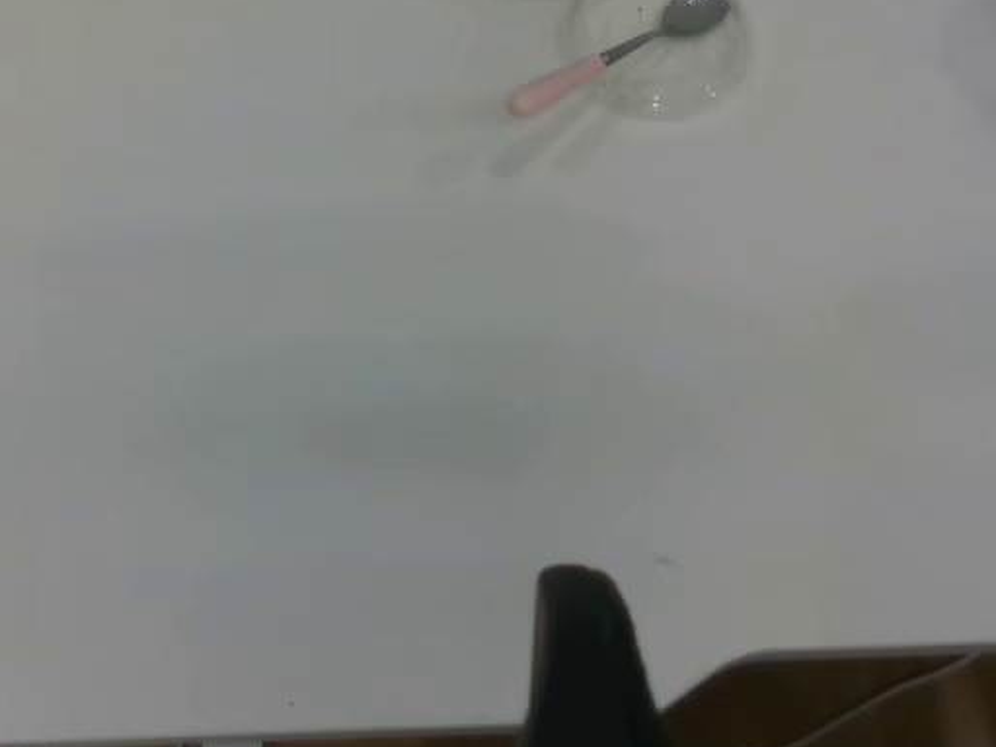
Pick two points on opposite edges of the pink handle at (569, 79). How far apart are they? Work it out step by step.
Real span ≈ 5.2 cm
Endpoints: (509, 110), (605, 62)
Apparent span = √((605 - 509)² + (110 - 62)²) = 107 px
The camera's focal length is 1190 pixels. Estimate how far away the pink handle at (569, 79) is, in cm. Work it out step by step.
Depth = focal length × real span / apparent span = 1190 × 5.2 / 107 = 57.8 cm
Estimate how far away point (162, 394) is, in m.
0.51
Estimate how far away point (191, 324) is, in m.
0.52
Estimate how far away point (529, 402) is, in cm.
50.1
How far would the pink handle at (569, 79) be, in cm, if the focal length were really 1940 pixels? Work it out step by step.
Depth = focal length × real span / apparent span = 1940 × 5.2 / 107 = 94.3 cm
